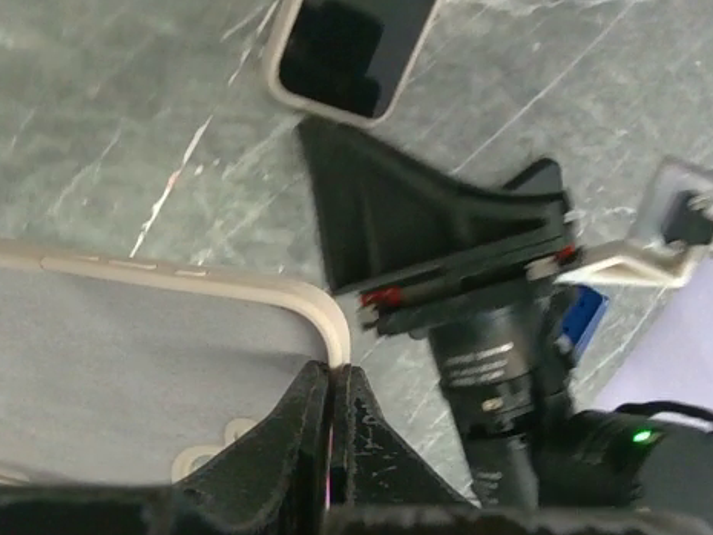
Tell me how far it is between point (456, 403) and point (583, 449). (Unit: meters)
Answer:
0.064 m
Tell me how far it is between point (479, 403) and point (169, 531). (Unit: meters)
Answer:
0.263 m
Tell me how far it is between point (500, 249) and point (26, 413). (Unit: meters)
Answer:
0.173 m
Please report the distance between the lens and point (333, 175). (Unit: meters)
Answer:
0.293 m
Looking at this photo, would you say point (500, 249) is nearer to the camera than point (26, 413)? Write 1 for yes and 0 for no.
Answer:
0
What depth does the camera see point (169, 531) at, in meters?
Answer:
0.034 m
